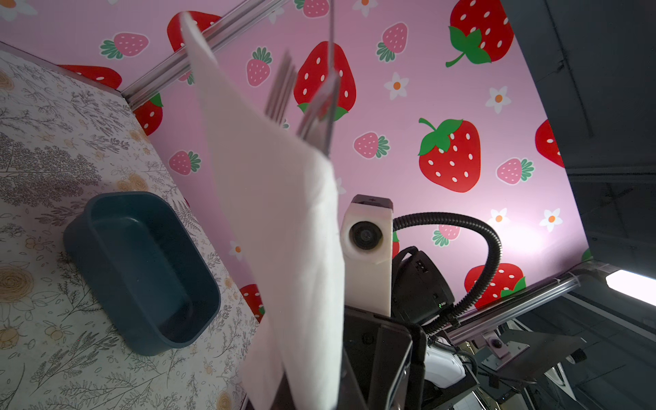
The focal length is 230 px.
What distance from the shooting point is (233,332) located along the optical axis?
547 mm

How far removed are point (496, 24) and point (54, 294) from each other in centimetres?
98.0

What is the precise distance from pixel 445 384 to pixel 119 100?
2.954 feet

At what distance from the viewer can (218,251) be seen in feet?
2.292

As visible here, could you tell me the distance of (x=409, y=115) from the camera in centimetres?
61.9

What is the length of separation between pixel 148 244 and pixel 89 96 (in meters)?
0.330

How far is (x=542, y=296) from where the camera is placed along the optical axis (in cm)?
66.3

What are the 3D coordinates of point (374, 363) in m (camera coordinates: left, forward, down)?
(-0.031, 0.125, 0.075)

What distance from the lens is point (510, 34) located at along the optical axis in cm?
57.2

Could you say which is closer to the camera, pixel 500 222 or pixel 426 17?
pixel 426 17

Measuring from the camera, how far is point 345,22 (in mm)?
595

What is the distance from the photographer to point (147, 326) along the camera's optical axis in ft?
1.007

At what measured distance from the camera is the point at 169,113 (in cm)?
65.0

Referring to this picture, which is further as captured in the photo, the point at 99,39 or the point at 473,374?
the point at 99,39

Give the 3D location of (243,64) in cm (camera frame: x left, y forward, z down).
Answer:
(20.3, 62.1, -38.3)

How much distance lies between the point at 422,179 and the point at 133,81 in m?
0.811

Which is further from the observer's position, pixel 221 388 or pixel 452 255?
pixel 452 255

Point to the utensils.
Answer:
[282,88]
